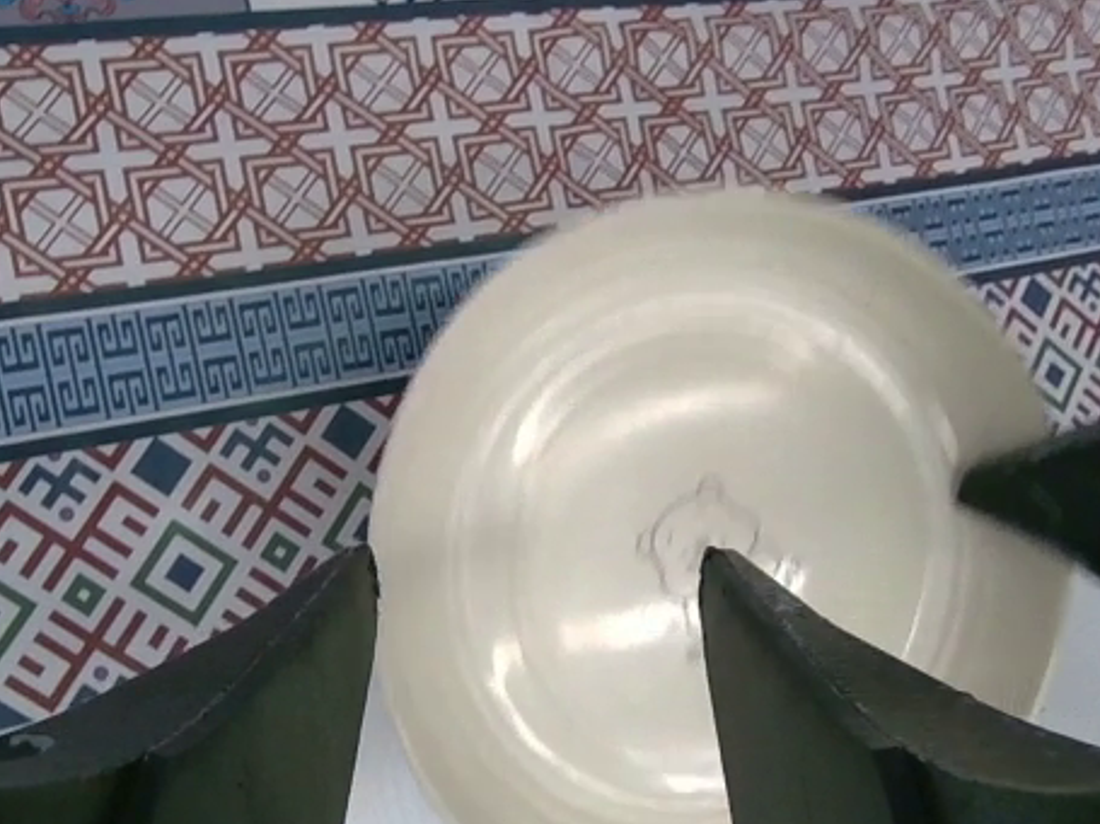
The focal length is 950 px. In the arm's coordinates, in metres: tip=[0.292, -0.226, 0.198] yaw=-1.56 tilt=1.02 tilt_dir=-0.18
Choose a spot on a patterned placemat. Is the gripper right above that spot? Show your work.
Patterned placemat: at (114, 286)
Where the gripper would land: (431, 565)
Error right in the image ~ -0.090 m
Error up in the image ~ 0.090 m
Image right, in the arm's axes = (cos(yaw), sin(yaw)) = (cos(-1.56), sin(-1.56)) = (0.011, -1.000)
Image up, in the arm's axes = (-sin(yaw), cos(yaw)) = (1.000, 0.011)
Move = error right * image right + error up * image up = -0.090 * (0.011, -1.000) + 0.090 * (1.000, 0.011) = (0.089, 0.091) m
New position = tip + move = (0.292, -0.226) + (0.089, 0.091) = (0.381, -0.135) m
Distance to move = sqrt(0.089**2 + 0.091**2) = 0.127 m
Lined up (within 0.02 m)? 0.127 >= 0.02, so no
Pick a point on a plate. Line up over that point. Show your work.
Plate: at (753, 373)
Where the gripper would land: (431, 565)
Error right in the image ~ 0.091 m
Error up in the image ~ 0.053 m
Image right, in the arm's axes = (cos(yaw), sin(yaw)) = (cos(-1.56), sin(-1.56)) = (0.011, -1.000)
Image up, in the arm's axes = (-sin(yaw), cos(yaw)) = (1.000, 0.011)
Move = error right * image right + error up * image up = 0.091 * (0.011, -1.000) + 0.053 * (1.000, 0.011) = (0.054, -0.090) m
New position = tip + move = (0.292, -0.226) + (0.054, -0.090) = (0.346, -0.316) m
Distance to move = sqrt(0.054**2 + (-0.090)**2) = 0.105 m
Lined up before moving (within 0.02 m)? 0.105 >= 0.02, so no
